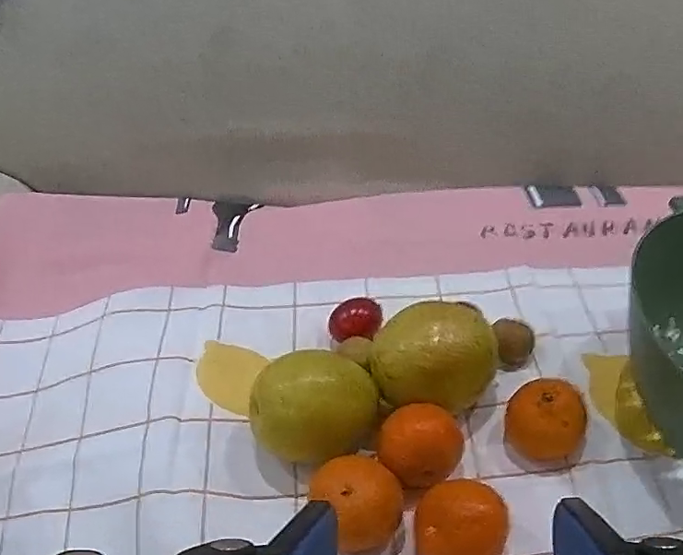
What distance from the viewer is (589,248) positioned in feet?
1.62

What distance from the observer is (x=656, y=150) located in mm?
564

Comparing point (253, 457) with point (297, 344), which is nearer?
point (253, 457)

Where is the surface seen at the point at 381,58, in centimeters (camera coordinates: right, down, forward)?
(2.9, -18.0, 54.7)

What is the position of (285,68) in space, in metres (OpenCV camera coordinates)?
(-0.049, -0.172, 0.551)

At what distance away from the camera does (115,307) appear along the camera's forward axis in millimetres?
466

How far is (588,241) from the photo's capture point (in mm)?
502

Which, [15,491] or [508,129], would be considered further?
[508,129]

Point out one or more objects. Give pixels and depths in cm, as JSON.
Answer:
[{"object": "cloth", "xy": [89, 436], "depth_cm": 38.4}, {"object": "small red fruit", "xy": [356, 318], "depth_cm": 41.5}, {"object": "beige sofa", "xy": [347, 40], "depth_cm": 54.3}, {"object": "brown kiwi", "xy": [513, 339], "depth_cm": 39.7}]

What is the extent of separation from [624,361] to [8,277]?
1.500 ft

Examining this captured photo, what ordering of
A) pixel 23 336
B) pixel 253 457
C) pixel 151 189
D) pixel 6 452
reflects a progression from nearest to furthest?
pixel 253 457, pixel 6 452, pixel 23 336, pixel 151 189

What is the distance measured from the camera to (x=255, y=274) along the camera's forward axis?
485 mm

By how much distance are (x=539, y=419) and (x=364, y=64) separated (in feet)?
1.11

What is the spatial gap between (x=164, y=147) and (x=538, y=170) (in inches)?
12.72

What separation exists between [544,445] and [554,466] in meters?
0.02

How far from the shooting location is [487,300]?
451 millimetres

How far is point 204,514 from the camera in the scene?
334 mm

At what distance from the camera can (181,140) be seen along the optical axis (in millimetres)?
574
